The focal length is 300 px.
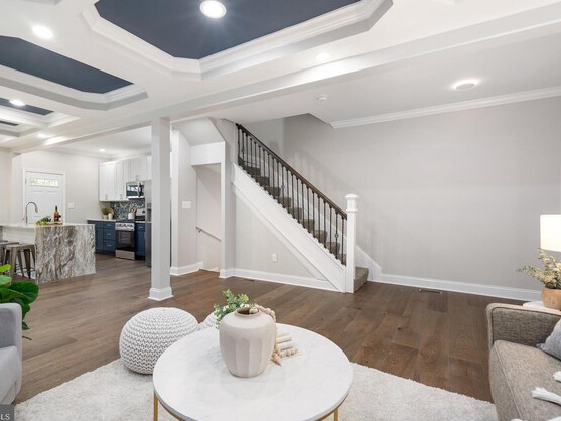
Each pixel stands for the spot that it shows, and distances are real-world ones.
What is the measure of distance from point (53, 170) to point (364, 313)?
7.84 meters

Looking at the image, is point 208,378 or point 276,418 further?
point 208,378

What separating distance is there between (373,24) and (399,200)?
3.19 m

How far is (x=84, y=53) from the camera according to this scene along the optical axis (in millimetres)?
2591

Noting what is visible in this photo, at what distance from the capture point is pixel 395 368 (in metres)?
2.32

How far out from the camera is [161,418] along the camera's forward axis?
1.67 m

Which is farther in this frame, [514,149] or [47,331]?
[514,149]

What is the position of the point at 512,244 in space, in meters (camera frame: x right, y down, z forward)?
(3.18, 0.47, 4.26)

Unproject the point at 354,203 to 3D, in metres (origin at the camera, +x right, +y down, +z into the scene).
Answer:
(1.07, -0.09, 4.42)

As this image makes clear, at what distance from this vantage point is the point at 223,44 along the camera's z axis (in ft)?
9.24

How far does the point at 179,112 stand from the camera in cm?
380

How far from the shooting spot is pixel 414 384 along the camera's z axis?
2092mm

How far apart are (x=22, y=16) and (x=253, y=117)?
316 cm

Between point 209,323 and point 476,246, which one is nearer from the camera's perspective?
point 209,323

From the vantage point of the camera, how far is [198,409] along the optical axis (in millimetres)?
1109

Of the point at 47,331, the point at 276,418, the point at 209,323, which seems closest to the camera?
the point at 276,418

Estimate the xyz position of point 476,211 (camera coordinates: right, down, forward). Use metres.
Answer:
(2.83, 0.01, 4.45)

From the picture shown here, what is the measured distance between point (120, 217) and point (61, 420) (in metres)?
7.25

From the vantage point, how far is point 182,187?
17.6 feet

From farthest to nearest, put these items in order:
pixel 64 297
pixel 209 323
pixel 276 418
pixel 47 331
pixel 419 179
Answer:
1. pixel 419 179
2. pixel 64 297
3. pixel 47 331
4. pixel 209 323
5. pixel 276 418

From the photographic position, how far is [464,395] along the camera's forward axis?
6.54 feet

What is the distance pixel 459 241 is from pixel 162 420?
14.6ft

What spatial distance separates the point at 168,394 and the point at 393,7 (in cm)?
264
